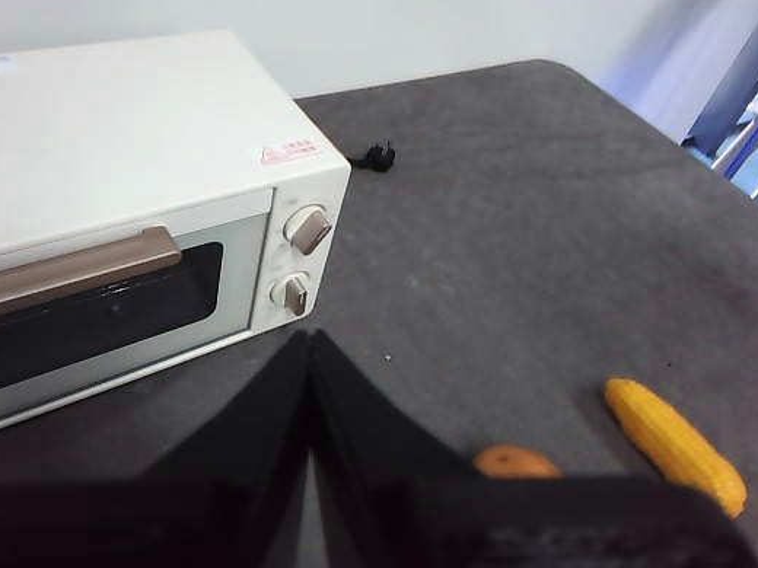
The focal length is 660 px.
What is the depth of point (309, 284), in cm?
55.5
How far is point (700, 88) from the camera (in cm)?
151.1
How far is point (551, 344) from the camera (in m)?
0.655
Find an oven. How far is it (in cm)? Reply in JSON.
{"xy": [51, 191], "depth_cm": 40.5}
